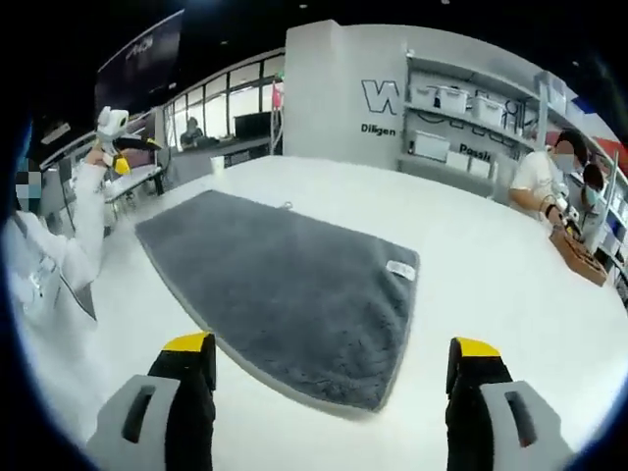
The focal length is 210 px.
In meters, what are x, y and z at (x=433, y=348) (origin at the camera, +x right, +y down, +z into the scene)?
(0.139, 0.134, 0.217)

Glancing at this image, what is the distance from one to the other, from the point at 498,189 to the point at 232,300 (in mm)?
1602

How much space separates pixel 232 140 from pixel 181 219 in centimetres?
260.7

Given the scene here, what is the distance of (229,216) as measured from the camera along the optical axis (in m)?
0.485

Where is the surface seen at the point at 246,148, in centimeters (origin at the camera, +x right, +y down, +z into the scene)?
(-102.3, -126.1, 236.5)

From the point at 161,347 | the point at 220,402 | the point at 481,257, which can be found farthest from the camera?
the point at 481,257

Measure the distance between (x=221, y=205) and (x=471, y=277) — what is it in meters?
0.650

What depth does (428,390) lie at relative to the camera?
171 millimetres

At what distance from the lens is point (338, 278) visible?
318 millimetres

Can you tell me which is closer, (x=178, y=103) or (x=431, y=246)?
(x=431, y=246)

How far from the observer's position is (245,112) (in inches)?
134.92

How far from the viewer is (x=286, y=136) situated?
2734mm

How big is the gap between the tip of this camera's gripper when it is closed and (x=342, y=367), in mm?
108

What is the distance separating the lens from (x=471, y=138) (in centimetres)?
179.9

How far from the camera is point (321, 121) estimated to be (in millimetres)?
2487

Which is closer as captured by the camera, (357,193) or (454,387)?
(454,387)

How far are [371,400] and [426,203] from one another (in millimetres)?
632

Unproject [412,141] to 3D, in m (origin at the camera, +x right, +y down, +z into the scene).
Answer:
(0.982, -1.162, 1.978)

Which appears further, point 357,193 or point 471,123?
point 471,123

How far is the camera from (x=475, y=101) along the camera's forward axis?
1.220 metres

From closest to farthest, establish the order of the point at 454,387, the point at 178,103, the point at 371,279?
the point at 454,387 < the point at 371,279 < the point at 178,103

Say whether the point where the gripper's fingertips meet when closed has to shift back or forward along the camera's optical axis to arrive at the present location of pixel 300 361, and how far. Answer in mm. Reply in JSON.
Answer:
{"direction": "forward", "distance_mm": 76}

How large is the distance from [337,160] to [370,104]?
0.925 m

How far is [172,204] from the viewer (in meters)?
0.593

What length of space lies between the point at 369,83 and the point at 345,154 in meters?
1.063

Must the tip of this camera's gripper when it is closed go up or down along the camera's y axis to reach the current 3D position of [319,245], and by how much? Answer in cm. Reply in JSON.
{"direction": "up", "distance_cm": 5.4}

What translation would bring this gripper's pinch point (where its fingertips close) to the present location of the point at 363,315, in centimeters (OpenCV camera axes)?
(3.9, 3.8, 13.3)
